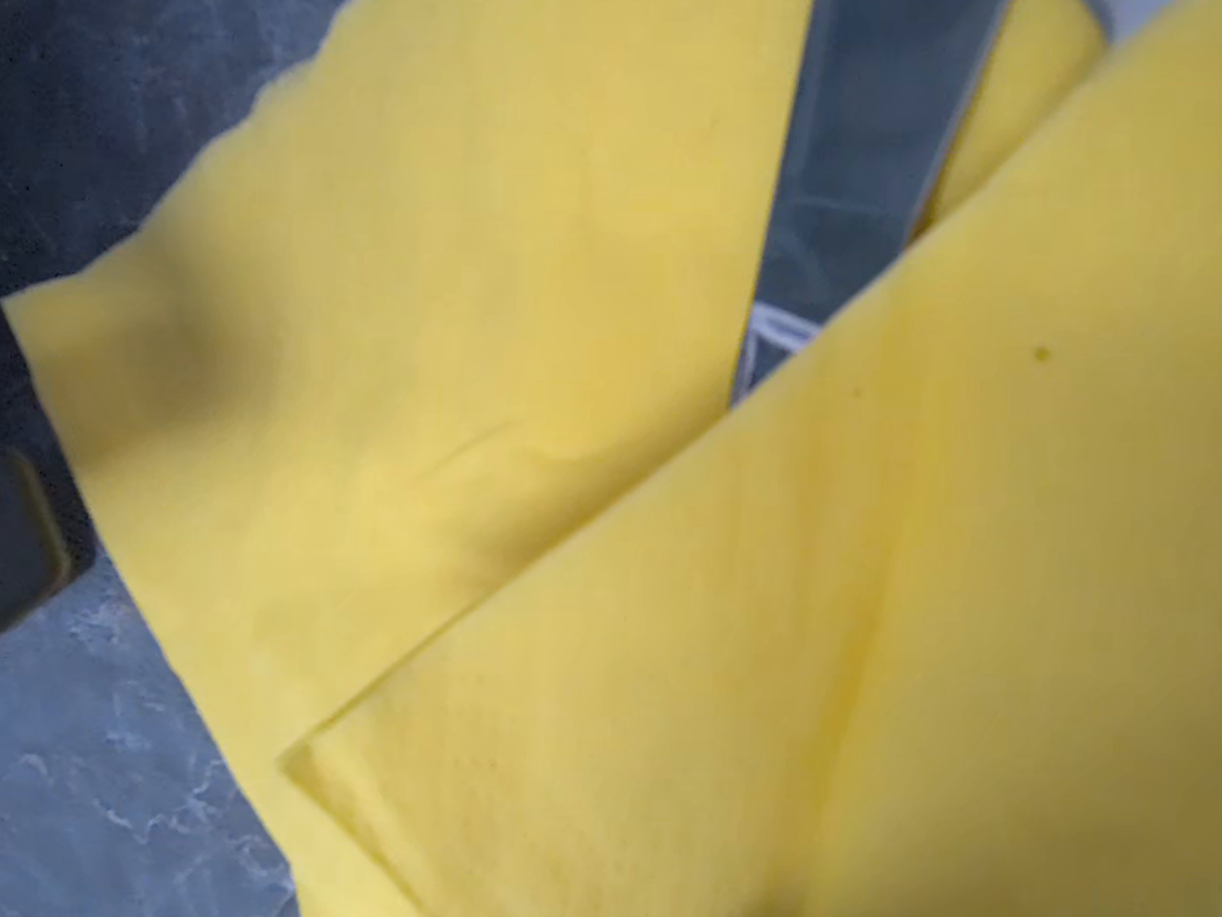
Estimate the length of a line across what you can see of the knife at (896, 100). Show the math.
Real size ≈ 1.5 cm
Edge pixels: (797, 80), (962, 114)
Size in pixels = √((962 − 797)² + (114 − 80)²) = 168 px
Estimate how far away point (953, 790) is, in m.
0.080
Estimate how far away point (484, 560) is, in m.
0.103
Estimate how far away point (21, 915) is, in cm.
20.1
